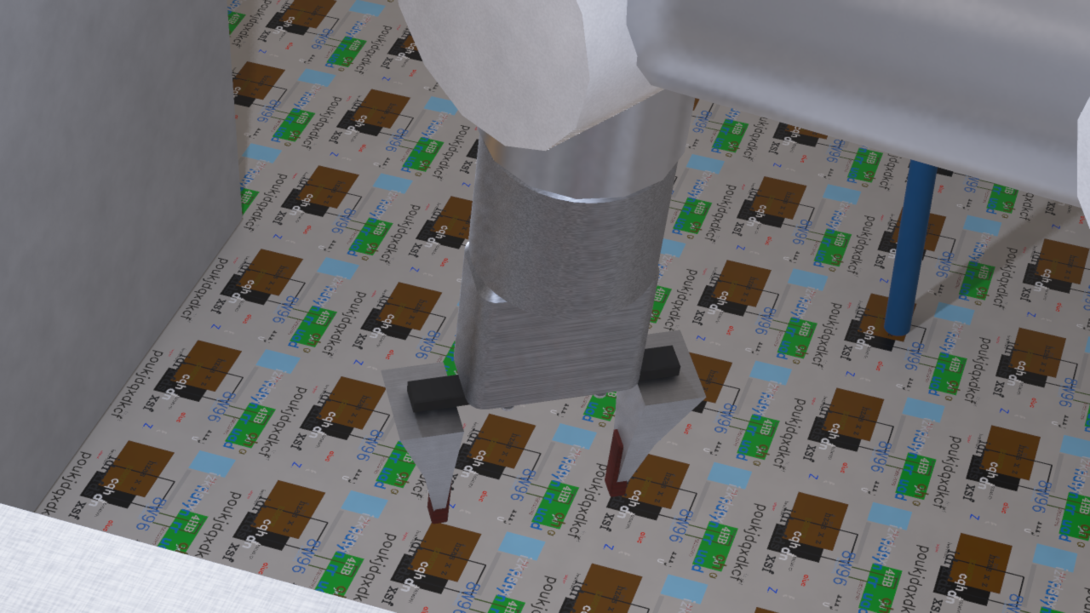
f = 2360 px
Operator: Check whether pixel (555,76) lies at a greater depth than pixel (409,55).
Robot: No
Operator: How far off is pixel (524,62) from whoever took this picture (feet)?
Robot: ~2.2 ft
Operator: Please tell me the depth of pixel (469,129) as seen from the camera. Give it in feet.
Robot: ~9.1 ft
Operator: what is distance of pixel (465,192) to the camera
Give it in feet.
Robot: ~8.8 ft
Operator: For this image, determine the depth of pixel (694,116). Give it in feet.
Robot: ~9.2 ft
